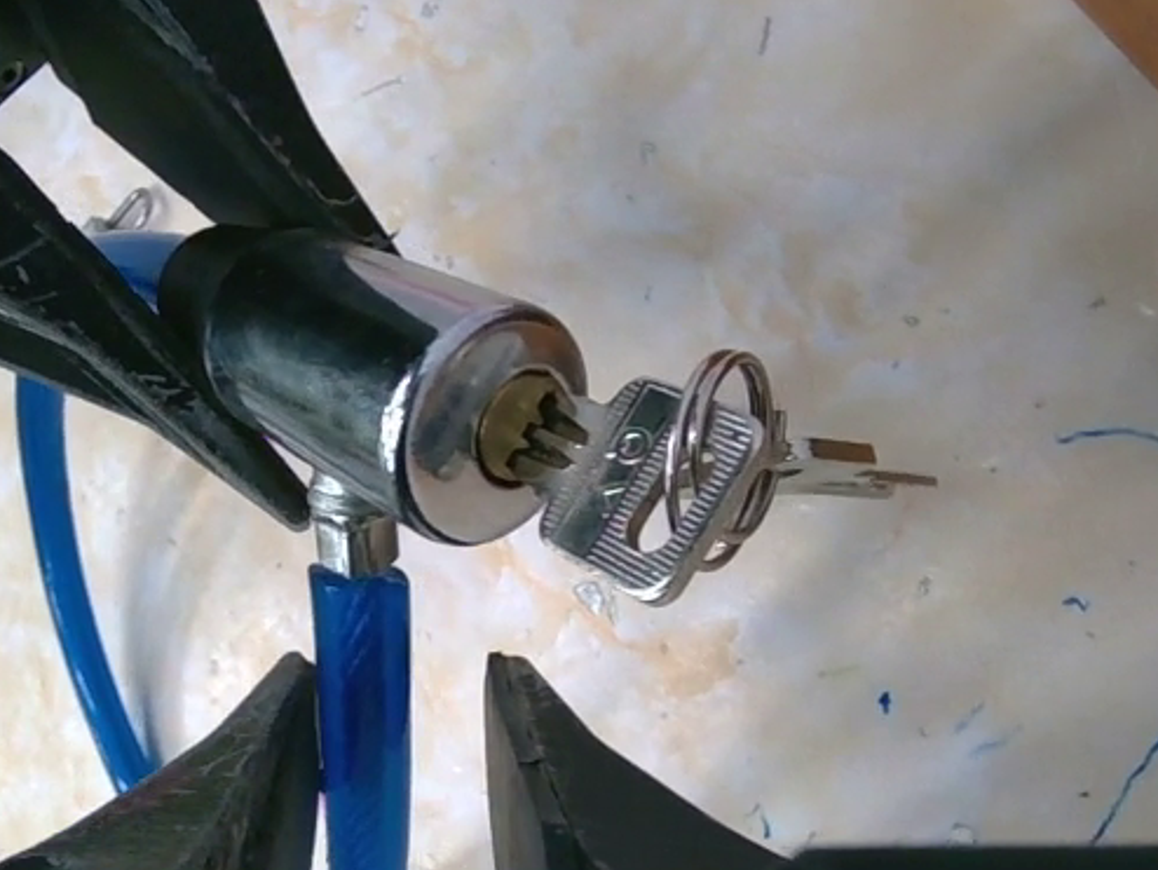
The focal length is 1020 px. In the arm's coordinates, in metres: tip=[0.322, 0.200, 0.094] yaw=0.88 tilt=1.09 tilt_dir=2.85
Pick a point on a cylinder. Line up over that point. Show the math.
Cylinder: at (366, 352)
Spot straight below the gripper: (646, 661)
Gap right in the image ~ 0.032 m (as if seen from straight overhead; perspective puts the point's pixel left of the landing spot)
Gap up in the image ~ 0.032 m
Image right, in the arm's axes = (cos(yaw), sin(yaw)) = (cos(0.88), sin(0.88)) = (0.637, 0.771)
Image up, in the arm's axes = (-sin(yaw), cos(yaw)) = (-0.771, 0.637)
Move = gap right * image right + gap up * image up = 0.032 * (0.637, 0.771) + 0.032 * (-0.771, 0.637) = (-0.004, 0.045) m
Goal = tip + move = (0.322, 0.200) + (-0.004, 0.045) = (0.318, 0.245) m
Length of the move = sqrt((-0.004)**2 + 0.045**2) = 0.045 m
Lined up before the move (within 0.02 m)? 0.045 >= 0.02, so no
